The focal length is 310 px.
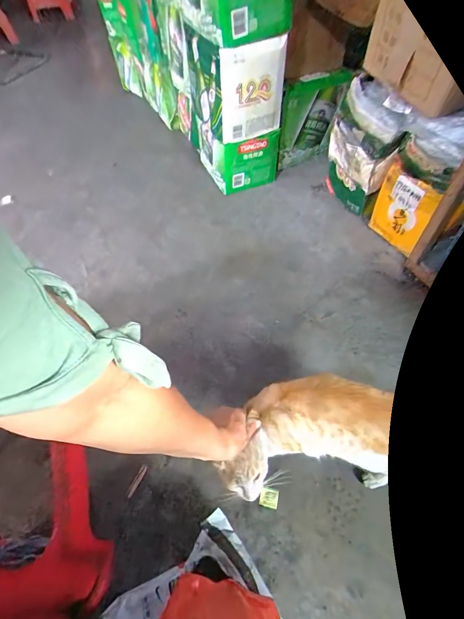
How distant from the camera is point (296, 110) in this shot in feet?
3.619

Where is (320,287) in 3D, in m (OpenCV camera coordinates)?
(0.262, -0.064, 0.931)

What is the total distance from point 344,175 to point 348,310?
1.627 ft

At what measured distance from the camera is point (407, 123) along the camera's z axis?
0.838 m

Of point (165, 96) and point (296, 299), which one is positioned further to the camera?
point (165, 96)

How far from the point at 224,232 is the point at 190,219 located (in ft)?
0.534

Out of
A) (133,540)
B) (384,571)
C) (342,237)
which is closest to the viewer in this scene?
(384,571)

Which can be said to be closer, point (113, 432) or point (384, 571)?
point (113, 432)

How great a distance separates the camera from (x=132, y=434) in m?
0.264

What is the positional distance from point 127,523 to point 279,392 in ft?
1.361

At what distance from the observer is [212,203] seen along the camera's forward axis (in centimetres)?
118.0

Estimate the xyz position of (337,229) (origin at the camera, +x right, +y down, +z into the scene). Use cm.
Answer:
(35.2, -26.7, 104.3)

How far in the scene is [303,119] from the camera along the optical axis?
1.157 m

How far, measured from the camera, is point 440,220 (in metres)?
0.840

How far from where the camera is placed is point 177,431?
31.7cm

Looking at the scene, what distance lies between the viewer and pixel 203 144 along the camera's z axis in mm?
1187

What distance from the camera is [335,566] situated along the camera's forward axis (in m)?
0.562

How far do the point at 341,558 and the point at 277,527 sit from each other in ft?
0.393

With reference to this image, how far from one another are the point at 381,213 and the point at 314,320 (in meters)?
0.430

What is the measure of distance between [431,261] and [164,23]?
1.142 m

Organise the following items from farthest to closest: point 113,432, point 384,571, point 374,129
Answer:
point 374,129 → point 384,571 → point 113,432

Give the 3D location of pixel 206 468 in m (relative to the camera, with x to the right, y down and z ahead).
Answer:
(-0.055, 0.338, 0.668)

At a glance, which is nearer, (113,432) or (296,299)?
(113,432)
